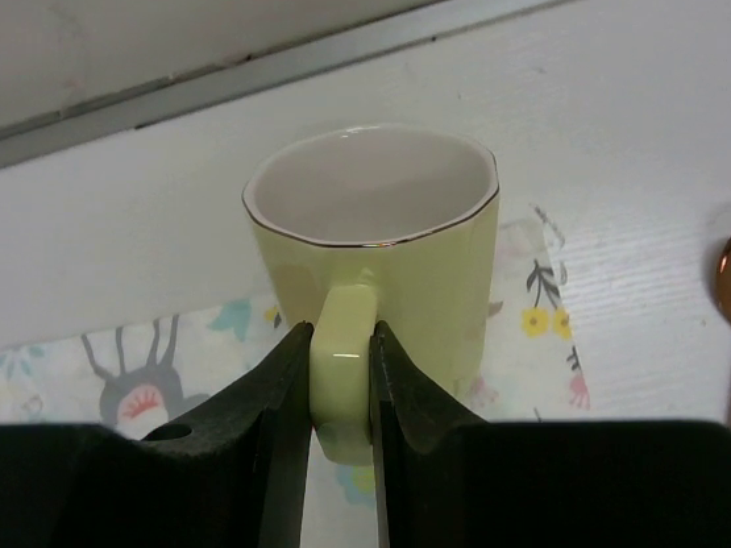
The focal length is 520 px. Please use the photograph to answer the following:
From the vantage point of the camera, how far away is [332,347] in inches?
4.97

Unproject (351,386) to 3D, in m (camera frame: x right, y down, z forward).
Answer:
(-0.003, 0.027, 0.124)

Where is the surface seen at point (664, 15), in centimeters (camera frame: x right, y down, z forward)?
(16.2, -14.0, 27.9)

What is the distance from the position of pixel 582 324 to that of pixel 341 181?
0.14m

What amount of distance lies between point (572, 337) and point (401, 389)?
0.593 ft

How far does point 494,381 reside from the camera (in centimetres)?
25.4

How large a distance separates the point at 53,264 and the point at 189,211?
95 mm

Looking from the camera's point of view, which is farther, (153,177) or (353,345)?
(153,177)

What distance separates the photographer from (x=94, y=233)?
319 mm

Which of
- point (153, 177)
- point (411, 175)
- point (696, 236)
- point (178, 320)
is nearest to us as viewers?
point (411, 175)

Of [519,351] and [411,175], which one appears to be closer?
[411,175]

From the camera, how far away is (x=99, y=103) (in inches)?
13.68

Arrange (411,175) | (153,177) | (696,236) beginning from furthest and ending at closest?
1. (153,177)
2. (696,236)
3. (411,175)

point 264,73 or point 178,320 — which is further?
point 264,73

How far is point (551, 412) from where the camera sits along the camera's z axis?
0.25 metres

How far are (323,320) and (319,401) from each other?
0.02m

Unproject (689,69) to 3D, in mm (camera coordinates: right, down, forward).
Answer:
(170, -107, 270)

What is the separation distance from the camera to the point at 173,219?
0.31m

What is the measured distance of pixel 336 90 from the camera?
0.31m

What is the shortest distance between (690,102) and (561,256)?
0.11m

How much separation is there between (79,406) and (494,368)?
231 millimetres

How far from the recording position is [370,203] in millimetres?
201

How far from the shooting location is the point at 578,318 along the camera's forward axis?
9.97 inches
